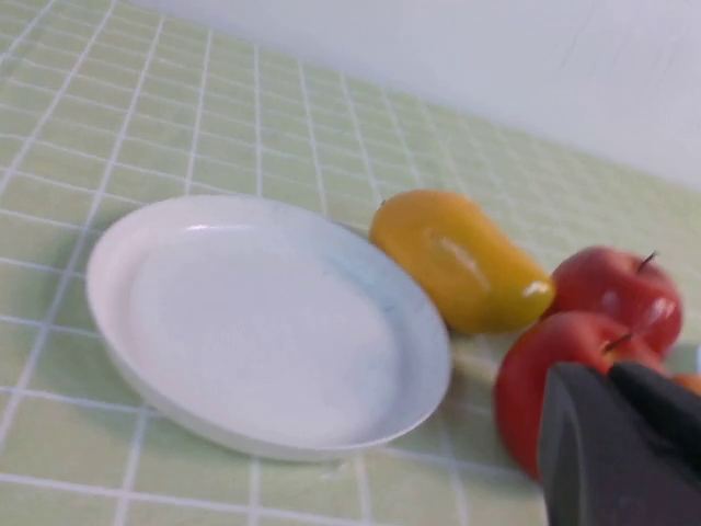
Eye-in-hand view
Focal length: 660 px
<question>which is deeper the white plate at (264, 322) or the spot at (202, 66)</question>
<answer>spot at (202, 66)</answer>
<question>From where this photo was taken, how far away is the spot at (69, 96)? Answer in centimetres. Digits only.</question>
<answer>46.5</answer>
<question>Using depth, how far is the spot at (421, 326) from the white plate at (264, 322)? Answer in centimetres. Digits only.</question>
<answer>8.7</answer>
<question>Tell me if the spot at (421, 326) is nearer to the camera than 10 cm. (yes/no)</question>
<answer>No.</answer>
